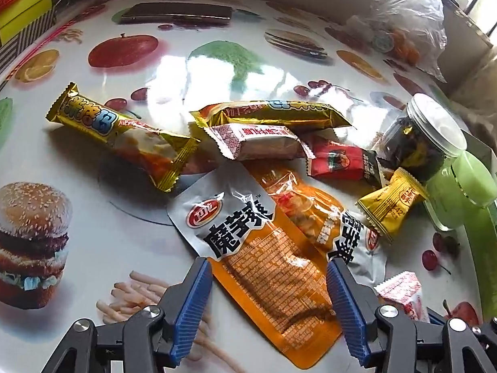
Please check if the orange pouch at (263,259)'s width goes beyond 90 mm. Nope
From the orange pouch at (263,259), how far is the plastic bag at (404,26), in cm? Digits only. 51.5
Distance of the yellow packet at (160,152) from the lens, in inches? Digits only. 5.2
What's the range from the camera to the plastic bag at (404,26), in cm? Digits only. 34.6
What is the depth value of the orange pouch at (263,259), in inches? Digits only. 5.1
